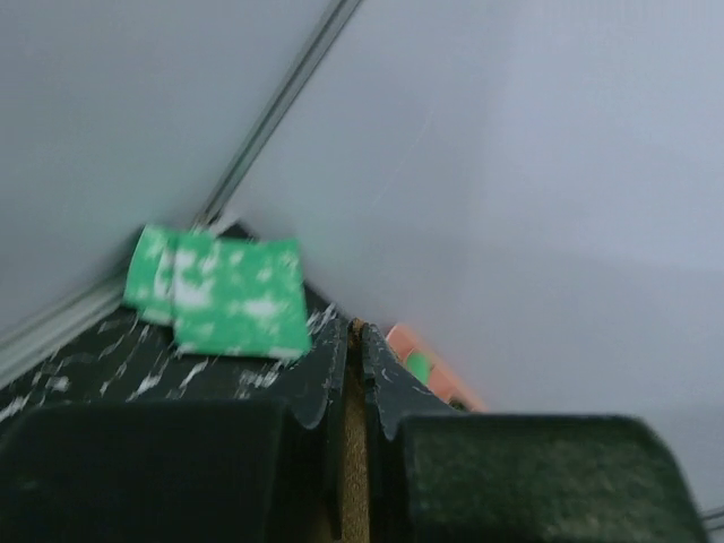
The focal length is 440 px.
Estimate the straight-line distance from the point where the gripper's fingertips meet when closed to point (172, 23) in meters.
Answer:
0.395

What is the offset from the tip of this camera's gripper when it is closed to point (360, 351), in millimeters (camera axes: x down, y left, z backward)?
(0, -1, 35)

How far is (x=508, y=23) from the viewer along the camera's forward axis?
609 millimetres

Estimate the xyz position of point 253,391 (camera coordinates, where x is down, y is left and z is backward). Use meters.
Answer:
(0.184, 0.174, -0.698)

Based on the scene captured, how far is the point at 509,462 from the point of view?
31 millimetres

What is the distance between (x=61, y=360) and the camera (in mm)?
548

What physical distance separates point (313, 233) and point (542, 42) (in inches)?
19.94

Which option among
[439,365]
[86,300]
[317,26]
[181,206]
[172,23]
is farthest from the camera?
[439,365]

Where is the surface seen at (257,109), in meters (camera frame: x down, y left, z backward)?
(-0.275, 0.176, -0.726)

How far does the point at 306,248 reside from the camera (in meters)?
0.910

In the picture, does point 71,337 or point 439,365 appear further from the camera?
point 439,365

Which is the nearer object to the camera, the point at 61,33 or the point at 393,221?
the point at 61,33

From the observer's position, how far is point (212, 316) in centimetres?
70.5

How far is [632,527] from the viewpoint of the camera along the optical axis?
0.029 meters

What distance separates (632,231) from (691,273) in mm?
118

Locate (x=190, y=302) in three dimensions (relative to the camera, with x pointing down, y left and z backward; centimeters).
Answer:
(4.2, 27.2, -69.1)

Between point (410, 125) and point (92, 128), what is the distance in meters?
0.463

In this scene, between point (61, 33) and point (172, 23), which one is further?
point (172, 23)

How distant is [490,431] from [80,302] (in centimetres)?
71.1

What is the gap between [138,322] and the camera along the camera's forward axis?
0.643 meters

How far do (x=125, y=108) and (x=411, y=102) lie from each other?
0.425 m

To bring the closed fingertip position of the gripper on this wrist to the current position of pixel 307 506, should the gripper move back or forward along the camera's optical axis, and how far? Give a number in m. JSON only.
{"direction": "back", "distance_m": 0.097}

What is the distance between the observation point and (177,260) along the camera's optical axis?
2.316 feet

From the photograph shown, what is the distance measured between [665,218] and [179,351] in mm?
765

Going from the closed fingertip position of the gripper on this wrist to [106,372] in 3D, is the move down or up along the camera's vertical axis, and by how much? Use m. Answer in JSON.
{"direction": "down", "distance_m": 0.108}

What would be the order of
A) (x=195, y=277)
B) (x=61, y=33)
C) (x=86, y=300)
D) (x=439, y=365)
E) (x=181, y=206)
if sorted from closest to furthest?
(x=61, y=33) → (x=86, y=300) → (x=195, y=277) → (x=181, y=206) → (x=439, y=365)

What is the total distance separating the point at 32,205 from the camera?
0.426 m
